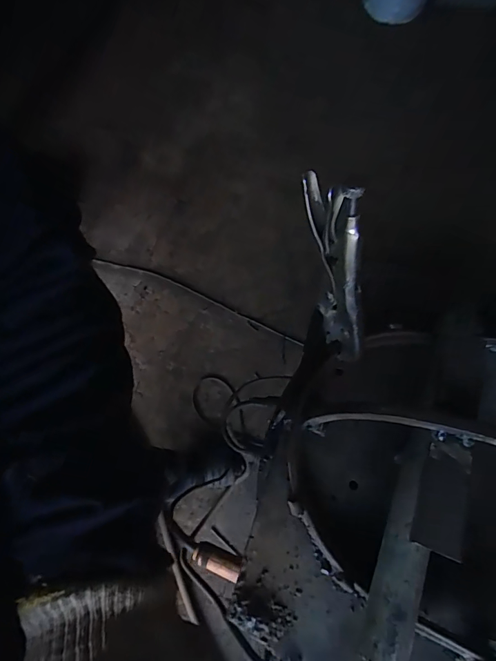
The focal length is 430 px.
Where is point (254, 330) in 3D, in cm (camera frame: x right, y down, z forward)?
(2.1, -0.1, 131.8)

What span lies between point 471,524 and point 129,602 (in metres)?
0.299

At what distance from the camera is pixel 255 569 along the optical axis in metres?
0.322

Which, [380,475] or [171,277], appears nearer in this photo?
[380,475]

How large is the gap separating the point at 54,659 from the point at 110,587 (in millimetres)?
32

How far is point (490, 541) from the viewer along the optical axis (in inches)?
13.84

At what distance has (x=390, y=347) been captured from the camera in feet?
1.329

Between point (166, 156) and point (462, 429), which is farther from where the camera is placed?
point (166, 156)

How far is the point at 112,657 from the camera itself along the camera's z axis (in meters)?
0.177

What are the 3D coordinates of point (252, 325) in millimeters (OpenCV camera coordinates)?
(15, -16, 1323)

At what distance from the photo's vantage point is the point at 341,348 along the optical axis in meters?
0.361

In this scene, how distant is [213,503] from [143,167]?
1192 millimetres

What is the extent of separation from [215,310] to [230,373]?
8.16 inches

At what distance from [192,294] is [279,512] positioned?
1065 mm

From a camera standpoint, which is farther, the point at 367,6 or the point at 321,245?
the point at 367,6

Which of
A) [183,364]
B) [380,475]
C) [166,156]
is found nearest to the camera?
[380,475]

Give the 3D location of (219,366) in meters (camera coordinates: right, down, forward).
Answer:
(-0.088, 0.109, 1.292)

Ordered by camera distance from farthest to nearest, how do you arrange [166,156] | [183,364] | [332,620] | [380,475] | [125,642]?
[166,156], [183,364], [380,475], [332,620], [125,642]

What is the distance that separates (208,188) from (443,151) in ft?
2.679

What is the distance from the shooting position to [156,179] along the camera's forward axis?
5.158 ft

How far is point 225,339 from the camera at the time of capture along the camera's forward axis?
131.0 centimetres

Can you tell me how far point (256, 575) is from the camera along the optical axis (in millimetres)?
321

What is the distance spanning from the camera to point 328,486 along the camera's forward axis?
1.162ft
